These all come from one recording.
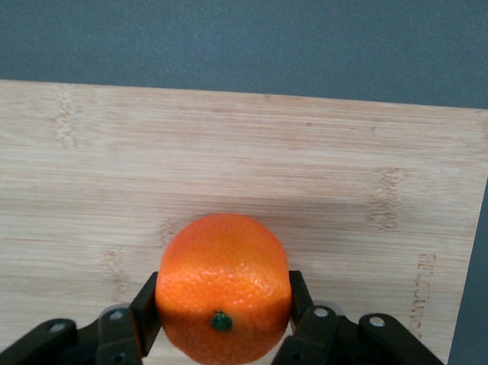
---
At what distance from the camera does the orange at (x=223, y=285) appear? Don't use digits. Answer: five inches
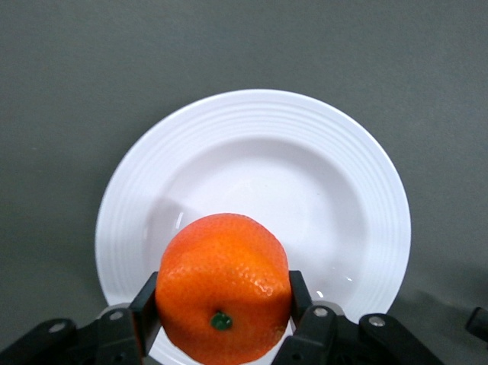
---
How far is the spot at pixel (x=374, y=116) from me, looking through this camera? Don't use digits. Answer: nine inches
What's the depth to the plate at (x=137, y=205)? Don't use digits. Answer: eight inches
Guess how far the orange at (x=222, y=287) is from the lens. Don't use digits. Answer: five inches
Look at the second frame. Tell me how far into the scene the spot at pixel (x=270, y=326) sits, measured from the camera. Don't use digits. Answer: five inches
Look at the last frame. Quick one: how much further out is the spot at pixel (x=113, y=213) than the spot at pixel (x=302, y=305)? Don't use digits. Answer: three inches
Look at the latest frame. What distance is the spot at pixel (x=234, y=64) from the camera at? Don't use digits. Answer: nine inches
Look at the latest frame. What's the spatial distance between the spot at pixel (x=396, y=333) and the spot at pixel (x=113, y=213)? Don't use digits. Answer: seven inches
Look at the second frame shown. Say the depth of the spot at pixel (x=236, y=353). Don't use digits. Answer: five inches
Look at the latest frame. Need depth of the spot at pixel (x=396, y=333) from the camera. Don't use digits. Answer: four inches
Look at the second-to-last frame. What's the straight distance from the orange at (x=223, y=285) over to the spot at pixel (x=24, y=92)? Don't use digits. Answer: six inches
